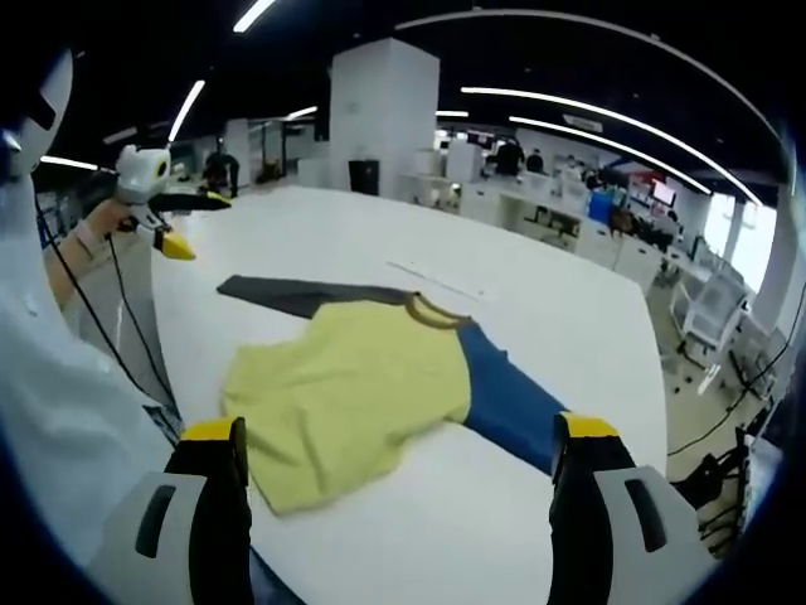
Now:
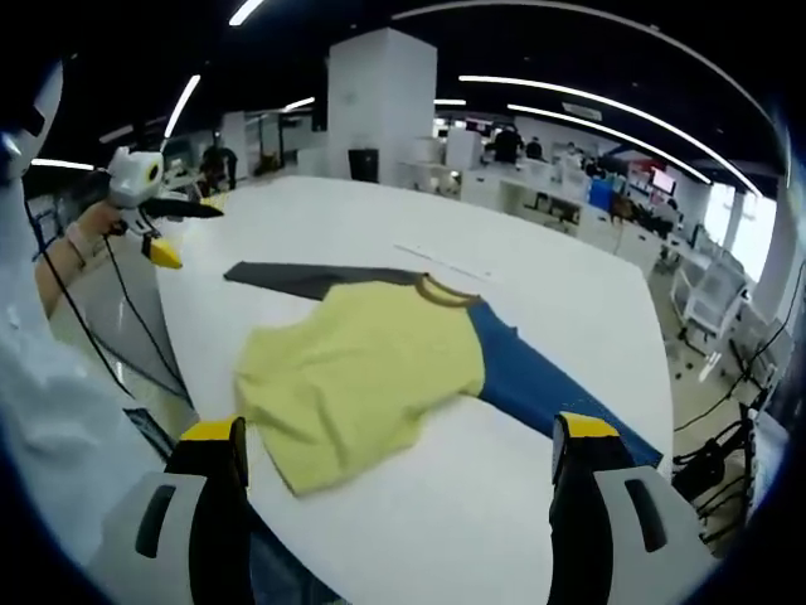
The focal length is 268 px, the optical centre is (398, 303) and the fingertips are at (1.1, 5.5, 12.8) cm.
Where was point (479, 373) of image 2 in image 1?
[465, 399]
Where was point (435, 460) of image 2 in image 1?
[416, 487]
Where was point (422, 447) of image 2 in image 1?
[404, 473]
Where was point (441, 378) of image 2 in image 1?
[430, 402]
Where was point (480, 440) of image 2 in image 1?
[463, 468]
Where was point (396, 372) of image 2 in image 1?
[381, 395]
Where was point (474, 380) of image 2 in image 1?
[460, 405]
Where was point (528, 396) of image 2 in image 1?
[514, 422]
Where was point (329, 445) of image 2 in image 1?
[310, 468]
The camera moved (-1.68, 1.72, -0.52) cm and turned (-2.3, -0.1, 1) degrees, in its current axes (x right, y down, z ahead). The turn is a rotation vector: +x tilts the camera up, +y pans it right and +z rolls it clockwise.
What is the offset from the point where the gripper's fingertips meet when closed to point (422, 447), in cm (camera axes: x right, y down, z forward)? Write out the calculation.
In image 1: (404, 473)
Lens distortion: too large to triangulate
Depth ≈ 26.4 cm
Right of the camera ≈ 2.6 cm
Down from the camera ≈ 15.9 cm
Offset = (right, down, depth) - fingertips = (2.6, 15.9, 26.4) - (1.1, 5.5, 12.8) = (1.5, 10.4, 13.6) cm
If I closed now, would that point be between the fingertips? no
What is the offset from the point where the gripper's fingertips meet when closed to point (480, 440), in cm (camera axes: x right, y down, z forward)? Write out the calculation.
In image 1: (463, 468)
Lens distortion: noticeable, but triangulation still works here
Corrected for the turn = (463, 468) rotated by (2.3, 0.1, -1) degrees = (465, 452)
Shift in x = 465 - 480 = -15 px
Pixels from centre = 465 - 398 = 67 px
Depth = (focal length × move right - pixels from centre × move ahead) / shift = (268 × (-1.68) - 67 × (-0.52)) / (-15) = (-450.24 - (-34.84)) / (-15) = -415.4 / (-15) = 27.7 cm
Right of the camera ≈ 9.7 cm
Down from the camera ≈ 16.2 cm
Offset = (right, down, depth) - fingertips = (9.7, 16.2, 27.7) - (1.1, 5.5, 12.8) = (8.6, 10.7, 14.9) cm
If I closed now, would that point be between the fingertips? no
